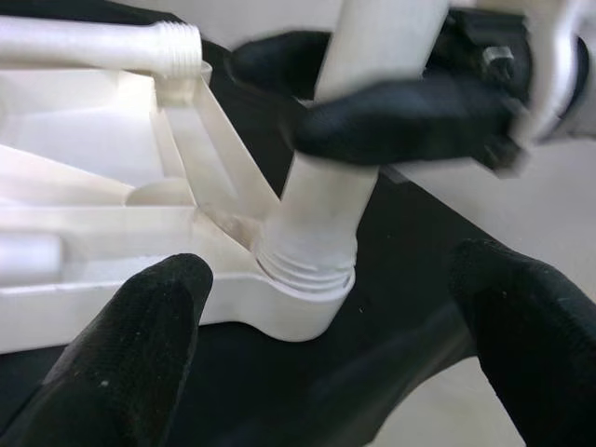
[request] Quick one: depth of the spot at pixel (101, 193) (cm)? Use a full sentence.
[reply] The spot at pixel (101, 193) lies at roughly 23.7 centimeters from the camera.
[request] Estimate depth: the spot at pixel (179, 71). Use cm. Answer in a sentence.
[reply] The camera's distance to the spot at pixel (179, 71) comes out to 38.1 centimeters.
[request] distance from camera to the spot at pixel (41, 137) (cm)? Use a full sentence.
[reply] In this image, the depth of the spot at pixel (41, 137) is roughly 30.6 centimeters.
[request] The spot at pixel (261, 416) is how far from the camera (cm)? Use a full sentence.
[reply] The camera is separated from the spot at pixel (261, 416) by 19.1 centimeters.
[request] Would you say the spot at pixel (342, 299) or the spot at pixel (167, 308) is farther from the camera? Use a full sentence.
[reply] In terms of distance to the camera, between the spot at pixel (342, 299) and the spot at pixel (167, 308) the larger belongs to the spot at pixel (342, 299).
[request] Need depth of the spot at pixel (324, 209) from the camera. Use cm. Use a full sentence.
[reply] The range from the camera to the spot at pixel (324, 209) is 18.7 centimeters.
